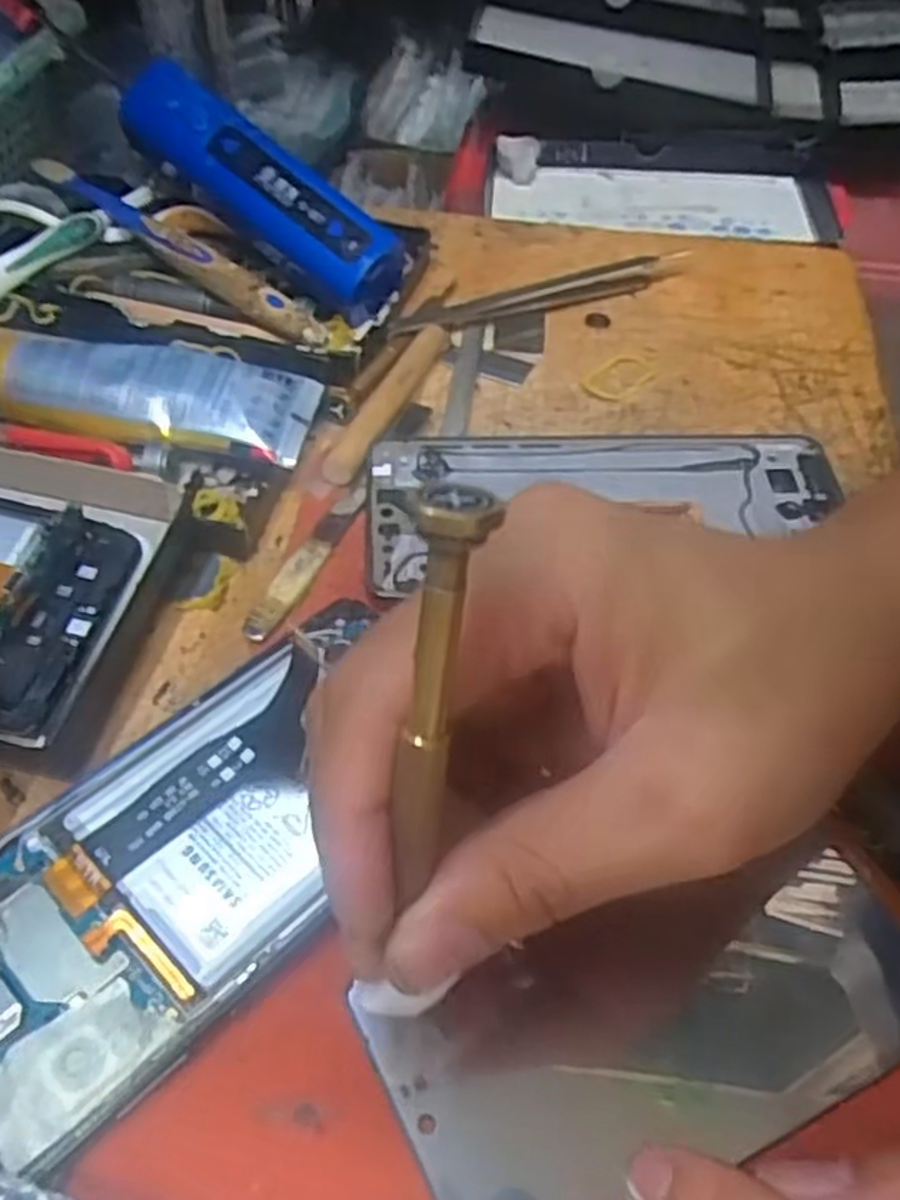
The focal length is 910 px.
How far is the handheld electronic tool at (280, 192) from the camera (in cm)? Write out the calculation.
Opposite edges: (126, 86), (392, 297)
Actual span across the view: about 14.1 cm
Apparent span = sqrt((392 - 126)^2 + (297 - 86)^2) = 340 px
Distance = focal length * actual span / apparent span = 910 * 14.1 / 340 = 37.7 cm
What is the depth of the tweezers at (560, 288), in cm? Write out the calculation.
Opposite edges: (397, 328), (680, 265)
Actual span across the view: about 12.8 cm
Apparent span = sqrt((680 - 397)^2 + (328 - 265)^2) = 290 px
Distance = focal length * actual span / apparent span = 910 * 12.8 / 290 = 40.2 cm
